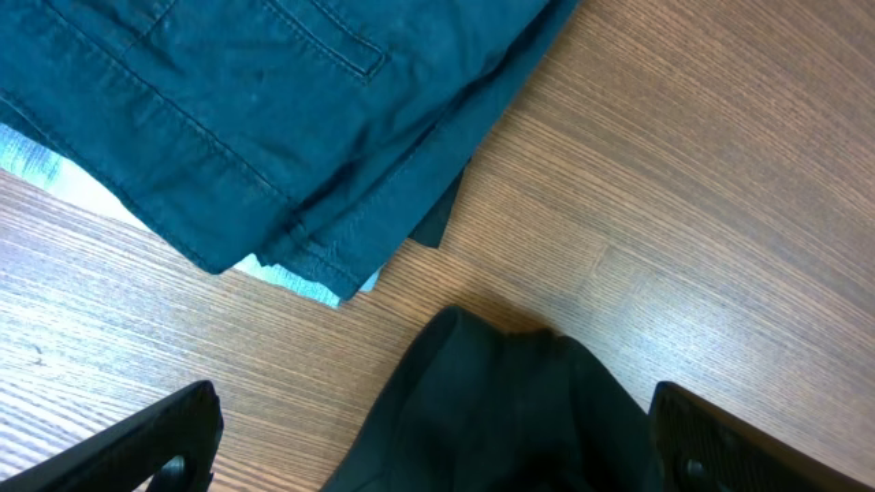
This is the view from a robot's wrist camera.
(1) Given the pale blue garment at pixel <47, 170>, is the dark cloth at pixel <278, 122> left or right of it in the image?
Solution: right
(2) If the goal is to close the gap to the pale blue garment at pixel <47, 170>, should the gripper travel up or down in the image?
Solution: up
(3) Does a forward translation of 7 cm carry the gripper's fingertips past the point level with the pale blue garment at pixel <47, 170>? True or false?
Solution: false
